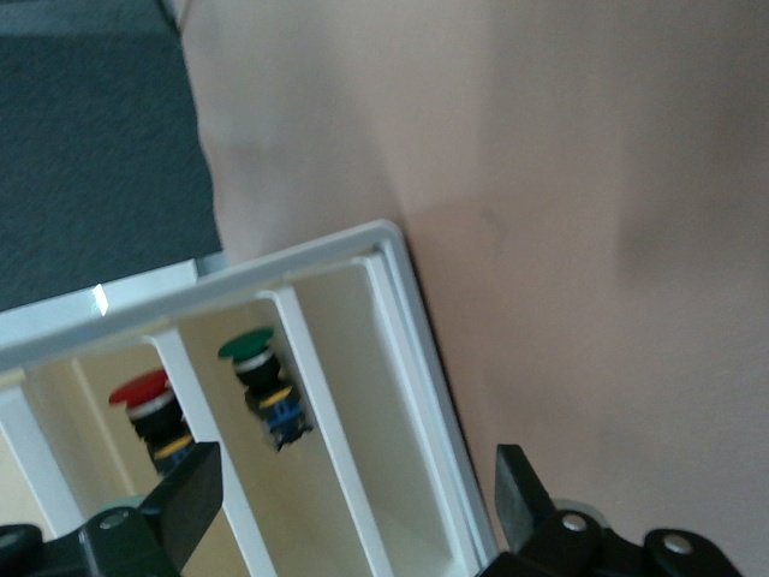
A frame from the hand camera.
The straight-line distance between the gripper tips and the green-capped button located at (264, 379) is 164 mm.
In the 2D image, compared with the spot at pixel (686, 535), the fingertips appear higher.
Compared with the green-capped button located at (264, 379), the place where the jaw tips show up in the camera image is lower.
